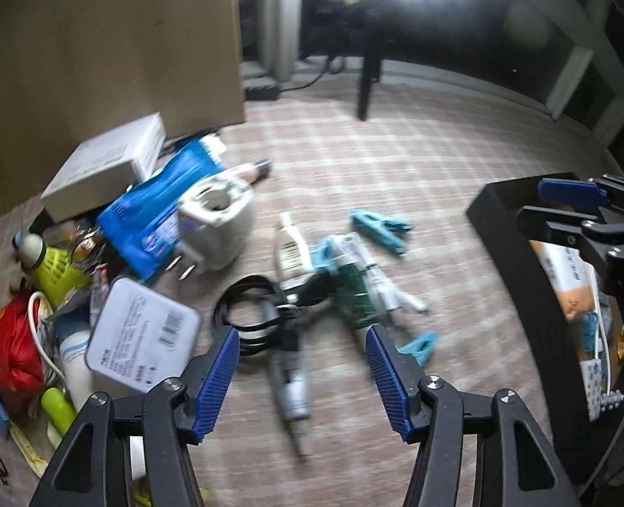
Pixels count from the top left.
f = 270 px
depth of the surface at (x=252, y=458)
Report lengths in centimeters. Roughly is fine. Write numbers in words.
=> fourteen centimetres
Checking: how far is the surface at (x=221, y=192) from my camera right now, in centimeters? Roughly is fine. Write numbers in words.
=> nineteen centimetres
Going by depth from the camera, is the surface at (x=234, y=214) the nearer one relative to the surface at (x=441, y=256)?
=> yes
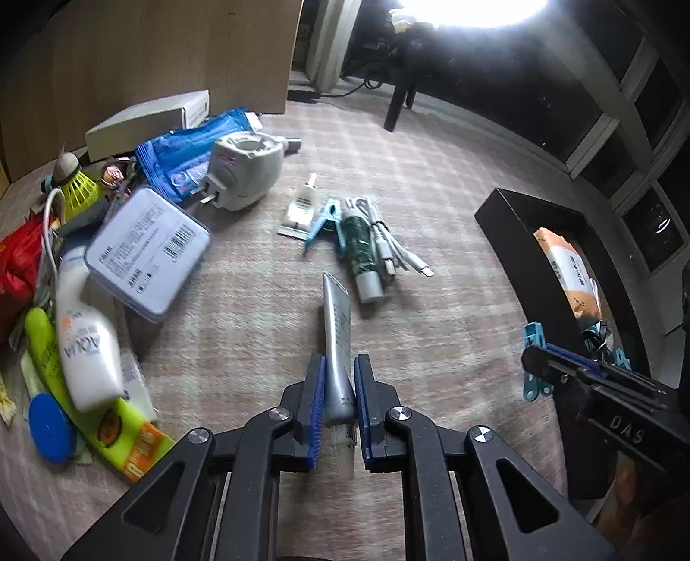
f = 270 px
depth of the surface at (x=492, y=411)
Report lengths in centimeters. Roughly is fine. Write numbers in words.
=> sixteen centimetres
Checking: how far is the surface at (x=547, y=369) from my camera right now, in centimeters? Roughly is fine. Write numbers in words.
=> twelve centimetres
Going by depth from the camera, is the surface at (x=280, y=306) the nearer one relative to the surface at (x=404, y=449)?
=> no
